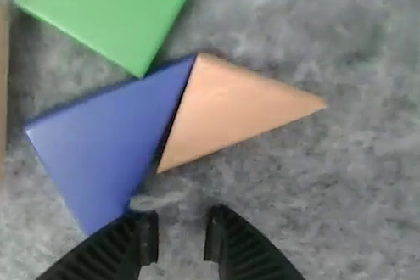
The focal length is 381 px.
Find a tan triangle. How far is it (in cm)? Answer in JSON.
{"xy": [233, 109], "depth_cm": 10.8}
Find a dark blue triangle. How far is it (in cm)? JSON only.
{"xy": [114, 143], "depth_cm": 11.2}
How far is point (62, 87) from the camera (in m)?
0.11
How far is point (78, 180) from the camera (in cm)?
11.6
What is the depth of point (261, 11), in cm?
10.5
